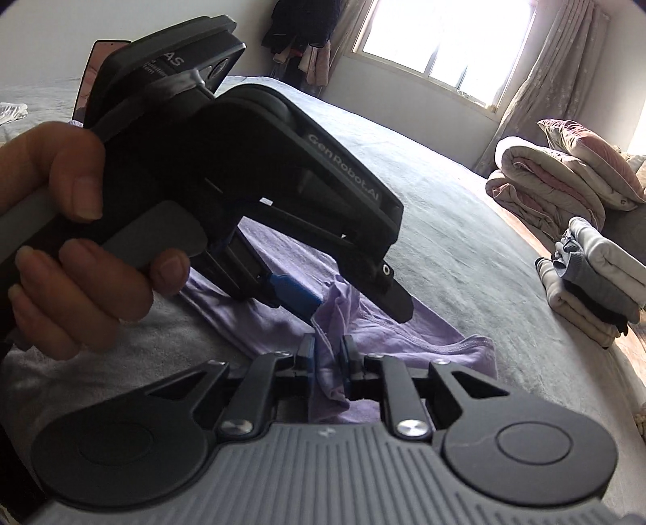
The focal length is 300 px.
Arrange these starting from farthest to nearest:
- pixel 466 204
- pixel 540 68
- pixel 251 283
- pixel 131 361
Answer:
pixel 540 68 > pixel 466 204 > pixel 251 283 > pixel 131 361

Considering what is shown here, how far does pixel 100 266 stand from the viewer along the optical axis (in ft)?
0.266

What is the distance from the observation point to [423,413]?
6.2 centimetres

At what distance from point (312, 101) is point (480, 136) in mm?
1575

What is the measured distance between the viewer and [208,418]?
0.067 metres

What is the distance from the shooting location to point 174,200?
111 millimetres

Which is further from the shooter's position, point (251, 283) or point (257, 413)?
point (251, 283)

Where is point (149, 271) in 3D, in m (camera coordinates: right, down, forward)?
(-0.068, 0.001, 0.103)

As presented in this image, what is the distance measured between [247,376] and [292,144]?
0.241 feet

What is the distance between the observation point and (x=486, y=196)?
37.21 inches

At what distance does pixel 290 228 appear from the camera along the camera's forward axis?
0.397ft

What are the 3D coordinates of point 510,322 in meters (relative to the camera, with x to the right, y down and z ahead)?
(0.218, 0.063, 0.301)

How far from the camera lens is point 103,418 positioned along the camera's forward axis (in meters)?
0.050

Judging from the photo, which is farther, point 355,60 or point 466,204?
point 355,60

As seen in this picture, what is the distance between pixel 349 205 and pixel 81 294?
0.101m

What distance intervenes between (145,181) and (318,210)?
7.0cm

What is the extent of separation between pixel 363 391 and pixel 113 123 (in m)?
0.130

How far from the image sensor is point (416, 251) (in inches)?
13.90

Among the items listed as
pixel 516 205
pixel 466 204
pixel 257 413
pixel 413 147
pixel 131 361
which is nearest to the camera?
pixel 257 413

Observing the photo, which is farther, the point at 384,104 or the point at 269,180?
the point at 384,104

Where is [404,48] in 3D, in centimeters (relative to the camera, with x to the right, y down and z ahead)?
(72.5, -200.9, 213.5)

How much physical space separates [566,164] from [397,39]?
7.105 feet

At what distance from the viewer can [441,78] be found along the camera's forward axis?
2.160 metres
